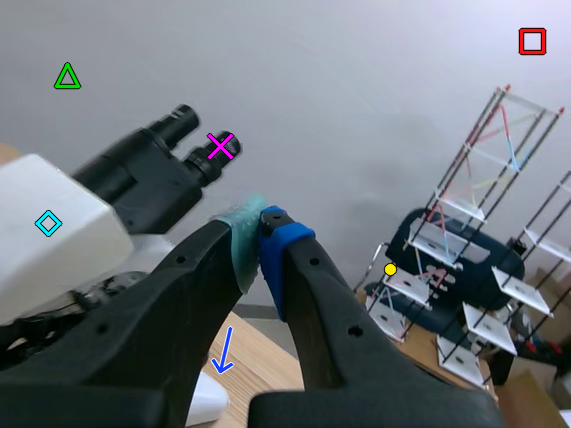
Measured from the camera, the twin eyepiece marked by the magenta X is 33 cm away.
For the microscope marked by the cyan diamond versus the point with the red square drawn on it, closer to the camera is the microscope marked by the cyan diamond.
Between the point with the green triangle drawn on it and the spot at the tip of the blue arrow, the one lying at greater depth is the point with the green triangle drawn on it.
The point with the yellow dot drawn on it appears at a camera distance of 122 cm.
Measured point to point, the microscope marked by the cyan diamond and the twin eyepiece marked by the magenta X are 16 cm apart.
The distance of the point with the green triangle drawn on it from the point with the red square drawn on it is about 147 cm.
